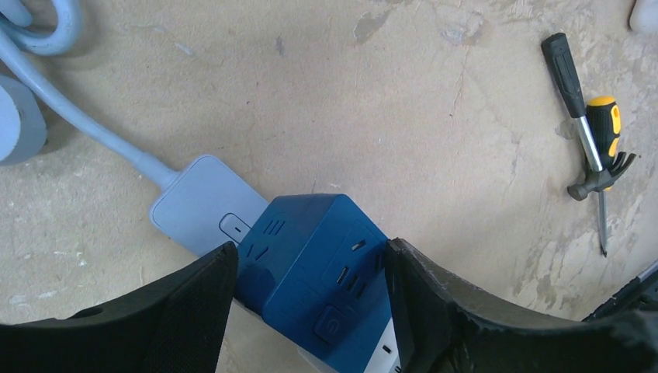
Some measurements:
- Could you estimate how far the plug at (x=311, y=281) is from the fingertips of the gripper? Round it.
- 0.02 metres
